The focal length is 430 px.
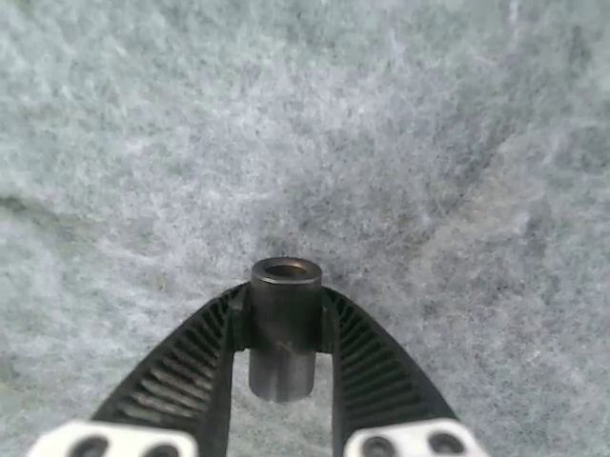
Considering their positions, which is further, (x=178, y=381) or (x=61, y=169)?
(x=61, y=169)

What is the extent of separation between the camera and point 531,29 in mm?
111

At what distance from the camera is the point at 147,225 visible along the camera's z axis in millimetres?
123

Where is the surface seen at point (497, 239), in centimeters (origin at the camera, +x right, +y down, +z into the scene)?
(5.3, 0.3, 12.6)

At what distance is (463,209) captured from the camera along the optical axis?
12.3 cm

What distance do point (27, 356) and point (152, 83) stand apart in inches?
3.61

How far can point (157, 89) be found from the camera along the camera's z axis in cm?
11.3

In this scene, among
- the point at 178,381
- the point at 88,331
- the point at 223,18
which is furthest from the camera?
the point at 88,331

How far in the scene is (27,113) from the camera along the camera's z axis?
0.370ft

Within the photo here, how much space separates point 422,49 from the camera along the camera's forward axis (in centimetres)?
11.2

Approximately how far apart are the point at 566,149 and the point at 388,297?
0.213 feet

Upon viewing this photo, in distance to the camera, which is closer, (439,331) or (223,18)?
(223,18)

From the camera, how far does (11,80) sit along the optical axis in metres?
0.110

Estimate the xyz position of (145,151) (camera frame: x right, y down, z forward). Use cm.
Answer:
(-4.6, -2.1, 11.7)

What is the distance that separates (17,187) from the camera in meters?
0.118

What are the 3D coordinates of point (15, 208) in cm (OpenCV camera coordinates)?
(-8.3, -0.6, 11.9)

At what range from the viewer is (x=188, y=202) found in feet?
0.398

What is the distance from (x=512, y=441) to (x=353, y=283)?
0.262 feet

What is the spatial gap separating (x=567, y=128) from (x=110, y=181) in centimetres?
12.6

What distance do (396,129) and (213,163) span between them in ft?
0.167

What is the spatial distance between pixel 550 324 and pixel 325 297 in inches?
2.89

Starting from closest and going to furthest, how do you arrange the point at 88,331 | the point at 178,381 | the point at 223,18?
1. the point at 178,381
2. the point at 223,18
3. the point at 88,331

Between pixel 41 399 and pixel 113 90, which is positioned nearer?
pixel 113 90
